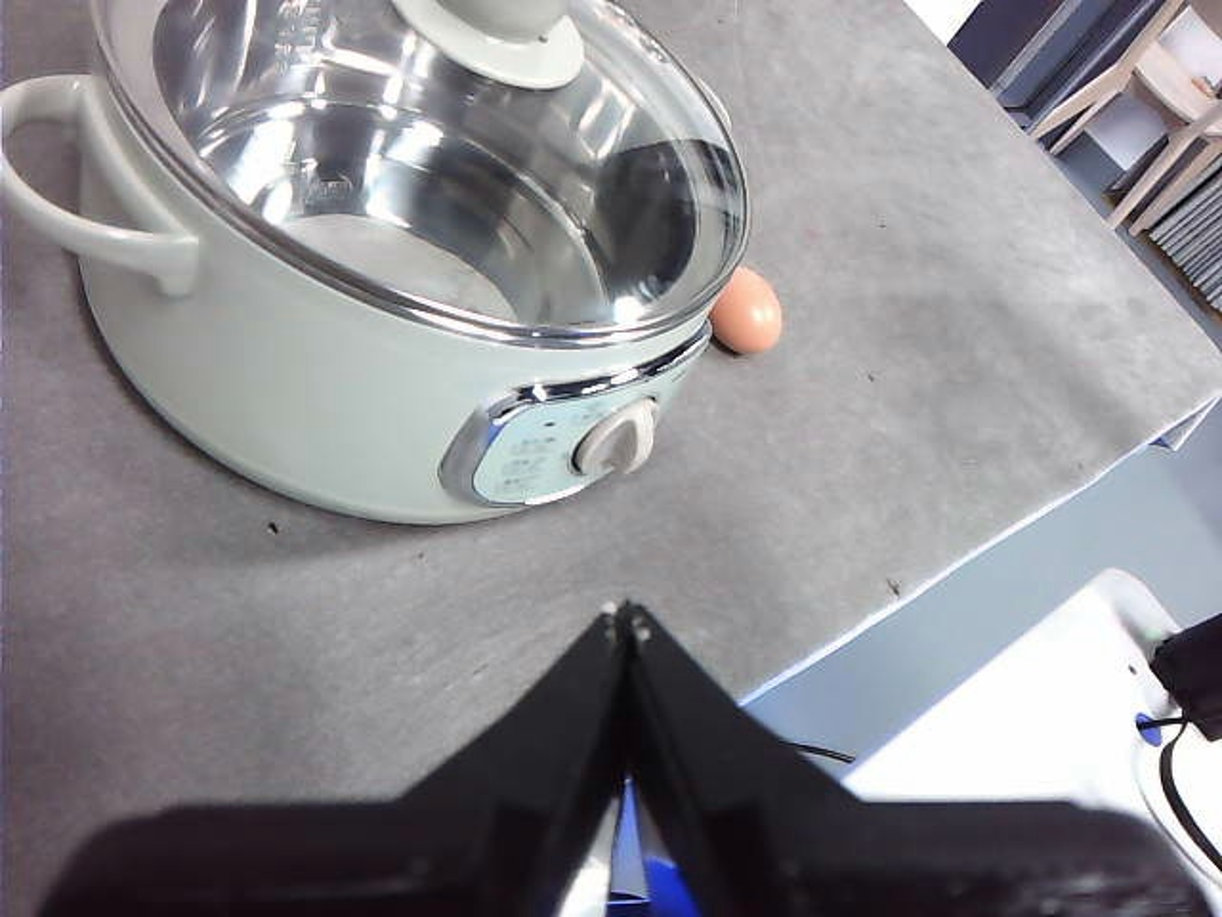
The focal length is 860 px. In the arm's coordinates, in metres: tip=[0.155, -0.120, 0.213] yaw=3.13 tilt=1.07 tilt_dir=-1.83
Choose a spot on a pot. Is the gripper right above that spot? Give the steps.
Pot: pixel (247, 383)
Going straight down, the gripper lands at: (364, 902)
Error right in the picture ≈ -0.078 m
Error up in the picture ≈ 0.137 m
Picture right, in the arm's axes = (cos(yaw), sin(yaw)) = (cos(3.13), sin(3.13)) = (-1.000, 0.012)
Picture up, in the arm's axes = (-sin(yaw), cos(yaw)) = (-0.012, -1.000)
Move = error right · picture right + error up · picture up = -0.078 · (-1.000, 0.012) + 0.137 · (-0.012, -1.000) = (0.076, -0.138) m
Target = tip + move = (0.155, -0.120) + (0.076, -0.138) = (0.231, -0.258) m
Distance to move = √(0.076² + (-0.138)²) = 0.158 m
Lined up (within 0.02 m)? 0.158 ≥ 0.02, so no
